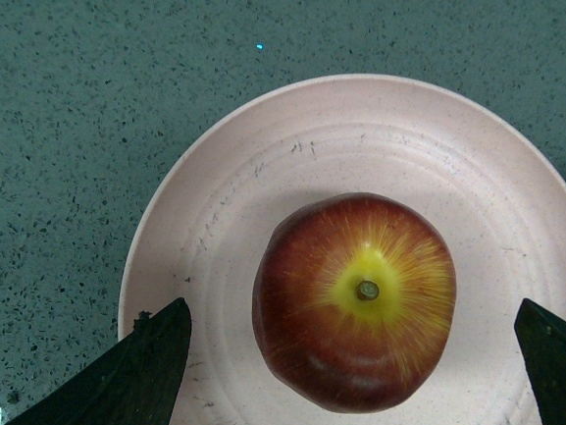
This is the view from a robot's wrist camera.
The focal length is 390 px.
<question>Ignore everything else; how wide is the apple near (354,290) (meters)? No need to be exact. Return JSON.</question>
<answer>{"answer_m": 0.07}</answer>
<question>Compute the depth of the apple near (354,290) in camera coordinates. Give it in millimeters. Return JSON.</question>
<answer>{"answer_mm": 124}</answer>
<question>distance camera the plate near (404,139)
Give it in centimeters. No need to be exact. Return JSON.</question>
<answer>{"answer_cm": 21}</answer>
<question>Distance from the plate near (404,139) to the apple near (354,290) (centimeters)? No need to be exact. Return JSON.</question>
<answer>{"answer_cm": 11}</answer>
